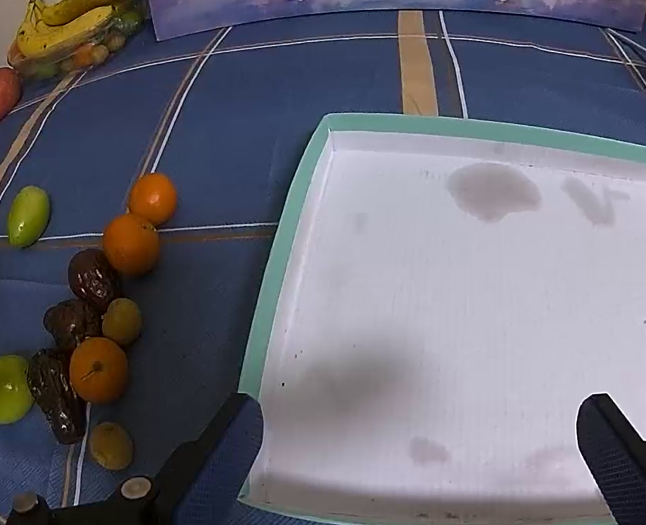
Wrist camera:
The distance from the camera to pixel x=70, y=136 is 0.368 metres.
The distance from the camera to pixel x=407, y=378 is 0.197 metres.
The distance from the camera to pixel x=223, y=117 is 0.330 metres.
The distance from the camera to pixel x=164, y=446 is 0.198 metres.
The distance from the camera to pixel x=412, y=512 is 0.164 metres.
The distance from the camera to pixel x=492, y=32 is 0.362 metres.
